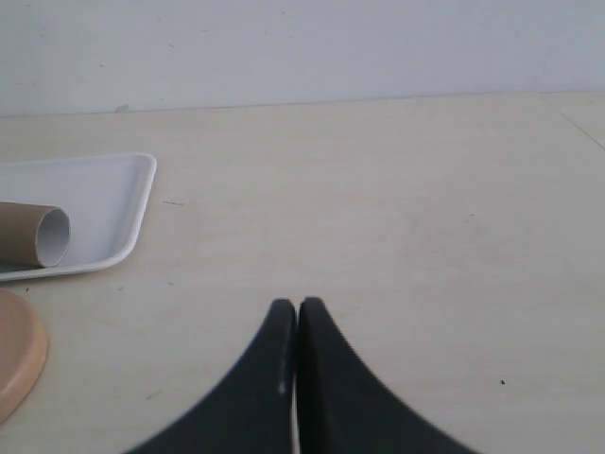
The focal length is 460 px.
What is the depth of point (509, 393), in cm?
29.4
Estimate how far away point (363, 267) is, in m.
0.396
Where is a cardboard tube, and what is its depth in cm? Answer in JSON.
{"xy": [34, 231], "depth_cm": 38.2}
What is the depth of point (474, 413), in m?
0.284
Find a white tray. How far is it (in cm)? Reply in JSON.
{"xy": [101, 191], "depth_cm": 50.6}
